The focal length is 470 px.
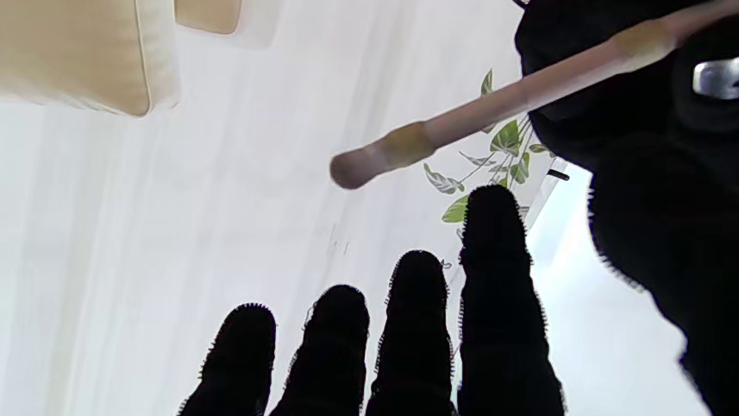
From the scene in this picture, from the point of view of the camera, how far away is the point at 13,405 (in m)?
0.51

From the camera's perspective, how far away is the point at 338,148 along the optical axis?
68.0cm

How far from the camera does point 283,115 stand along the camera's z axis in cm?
59.2

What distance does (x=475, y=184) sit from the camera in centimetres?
101.2

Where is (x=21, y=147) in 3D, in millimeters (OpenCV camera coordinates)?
(-295, -53, 420)

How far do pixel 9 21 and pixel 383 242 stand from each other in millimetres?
604

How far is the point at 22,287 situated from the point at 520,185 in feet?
3.15

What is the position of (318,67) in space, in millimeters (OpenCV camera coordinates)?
(-64, -179, 599)

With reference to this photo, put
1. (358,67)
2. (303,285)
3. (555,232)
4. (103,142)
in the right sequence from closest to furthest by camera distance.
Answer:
(103,142) → (358,67) → (303,285) → (555,232)

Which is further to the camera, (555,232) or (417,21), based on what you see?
(555,232)

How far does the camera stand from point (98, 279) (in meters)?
0.51

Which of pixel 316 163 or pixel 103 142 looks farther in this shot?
pixel 316 163

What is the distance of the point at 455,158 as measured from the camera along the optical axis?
93.2cm

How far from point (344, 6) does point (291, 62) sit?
10.4 centimetres

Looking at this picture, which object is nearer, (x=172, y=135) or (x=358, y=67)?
(x=172, y=135)

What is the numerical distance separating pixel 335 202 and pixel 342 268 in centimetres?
13.4

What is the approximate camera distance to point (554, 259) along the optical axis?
49.37 inches

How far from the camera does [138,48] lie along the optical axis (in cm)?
45.0

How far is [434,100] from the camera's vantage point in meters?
0.80

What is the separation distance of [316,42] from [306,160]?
0.511ft

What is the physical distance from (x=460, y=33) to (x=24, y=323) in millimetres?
695

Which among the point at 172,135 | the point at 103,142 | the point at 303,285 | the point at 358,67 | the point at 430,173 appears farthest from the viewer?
the point at 430,173

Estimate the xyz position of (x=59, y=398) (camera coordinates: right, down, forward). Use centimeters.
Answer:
(-33.2, 20.5, 53.8)
